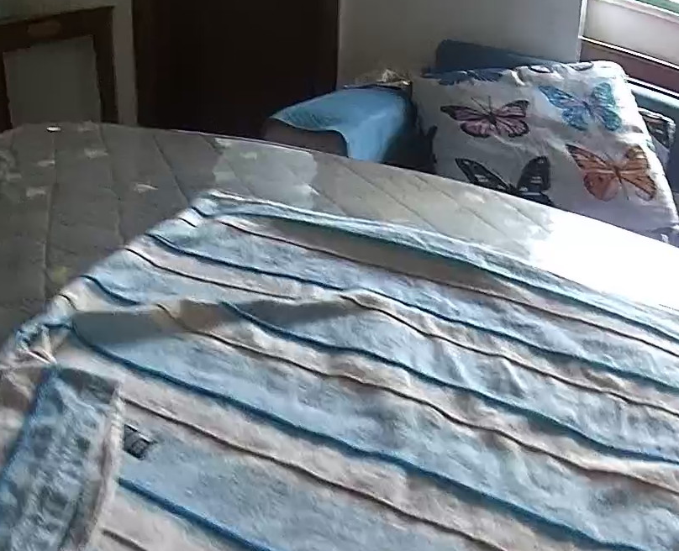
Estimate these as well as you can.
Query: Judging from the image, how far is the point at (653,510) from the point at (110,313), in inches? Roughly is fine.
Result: 11in
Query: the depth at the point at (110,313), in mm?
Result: 301mm
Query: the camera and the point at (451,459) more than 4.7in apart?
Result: Yes
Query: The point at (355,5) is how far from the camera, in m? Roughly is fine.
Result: 1.97m
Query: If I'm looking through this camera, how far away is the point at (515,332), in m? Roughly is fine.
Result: 0.35m
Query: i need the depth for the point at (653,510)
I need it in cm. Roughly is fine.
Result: 23cm
